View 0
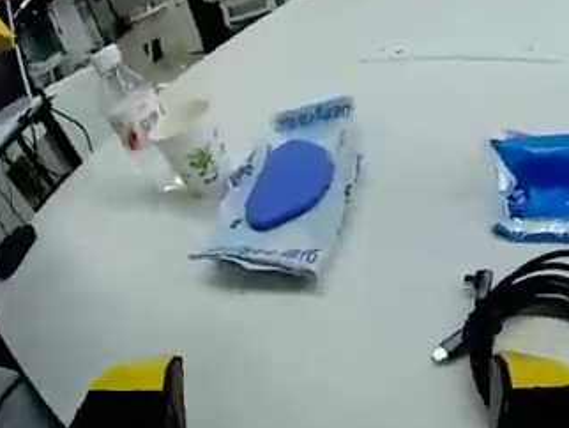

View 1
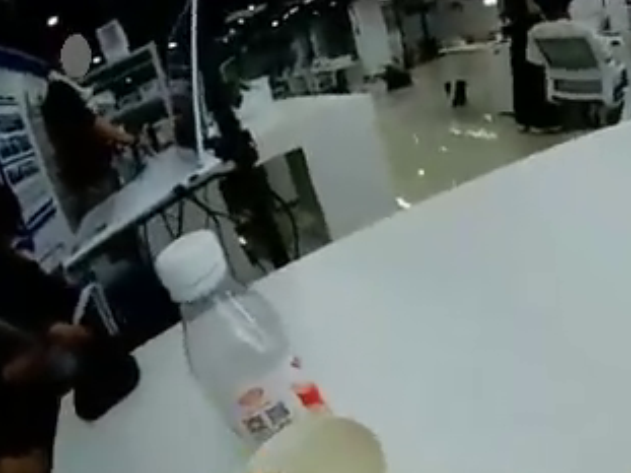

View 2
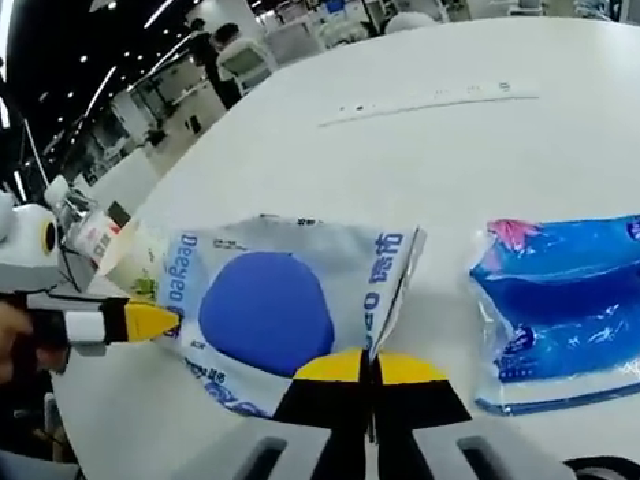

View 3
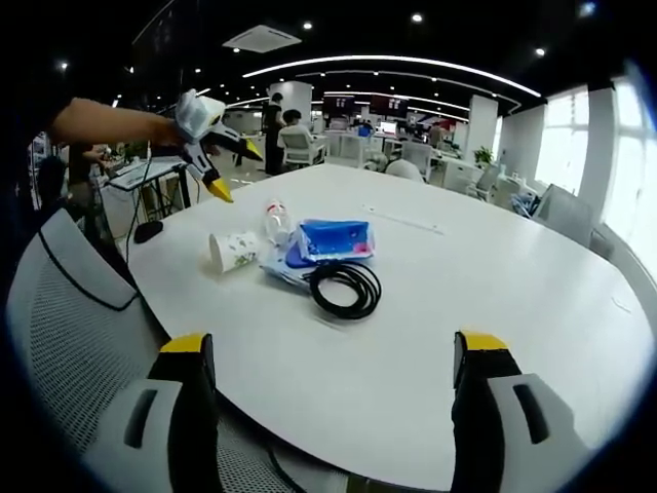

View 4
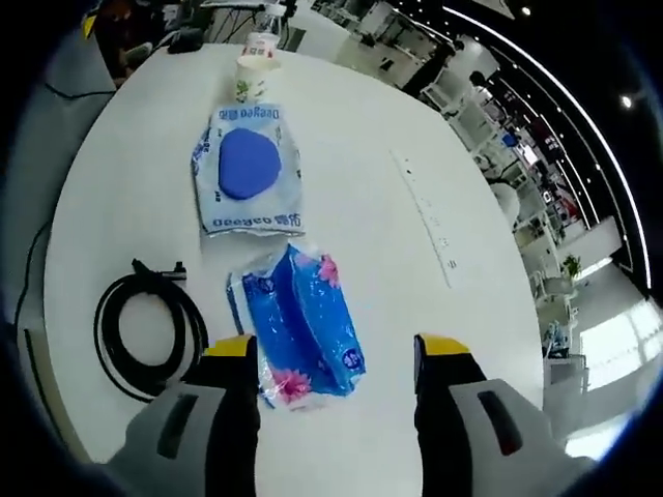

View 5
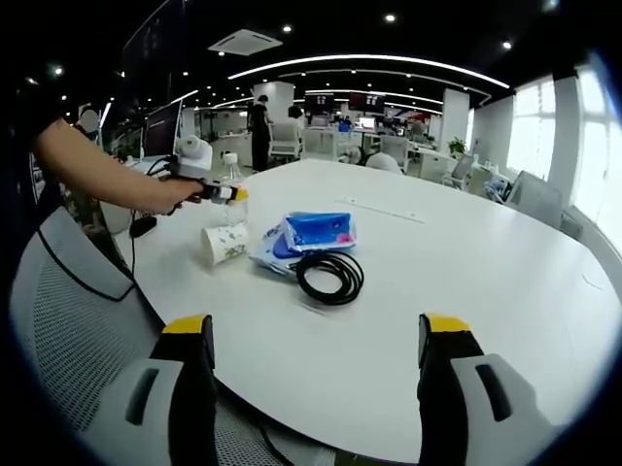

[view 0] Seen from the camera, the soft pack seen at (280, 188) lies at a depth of 33.5 centimeters.
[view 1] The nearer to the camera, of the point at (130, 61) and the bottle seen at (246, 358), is the bottle seen at (246, 358).
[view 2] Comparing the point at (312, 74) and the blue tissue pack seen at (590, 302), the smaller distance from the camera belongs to the blue tissue pack seen at (590, 302).
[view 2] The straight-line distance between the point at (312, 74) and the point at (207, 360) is 68.9 centimeters.
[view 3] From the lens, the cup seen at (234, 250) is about 33.9 centimeters away.
